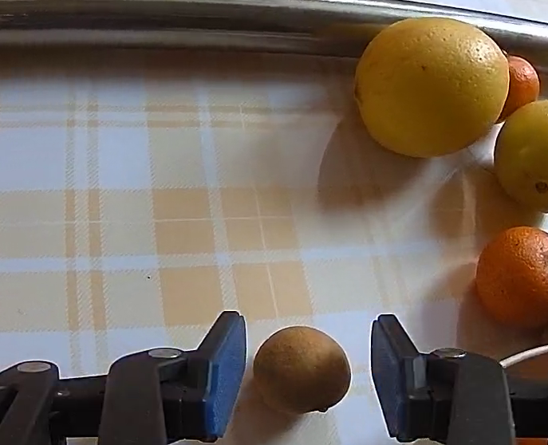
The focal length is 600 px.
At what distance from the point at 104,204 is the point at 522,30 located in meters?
0.203

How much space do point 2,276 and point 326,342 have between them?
10.1cm

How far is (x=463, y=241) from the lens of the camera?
0.225 metres

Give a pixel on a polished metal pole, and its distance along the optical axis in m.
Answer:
(78,13), 0.200 m

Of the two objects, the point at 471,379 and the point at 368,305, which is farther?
the point at 368,305

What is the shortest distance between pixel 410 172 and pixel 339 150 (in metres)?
0.031

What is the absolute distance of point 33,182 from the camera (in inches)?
7.49

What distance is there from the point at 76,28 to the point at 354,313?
0.142 meters

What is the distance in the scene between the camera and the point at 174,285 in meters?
0.188

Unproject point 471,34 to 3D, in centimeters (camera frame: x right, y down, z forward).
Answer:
(7.3, -7.0, 20.6)

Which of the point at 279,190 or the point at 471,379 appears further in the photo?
the point at 279,190

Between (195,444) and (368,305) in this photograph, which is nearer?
(195,444)

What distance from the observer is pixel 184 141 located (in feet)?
0.700

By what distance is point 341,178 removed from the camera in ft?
0.734

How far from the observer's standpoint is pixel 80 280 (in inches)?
7.10

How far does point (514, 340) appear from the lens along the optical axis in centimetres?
20.8

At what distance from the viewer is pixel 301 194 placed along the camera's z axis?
216mm

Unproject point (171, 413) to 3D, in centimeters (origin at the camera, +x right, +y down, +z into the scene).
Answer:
(-1.8, 3.3, 9.9)
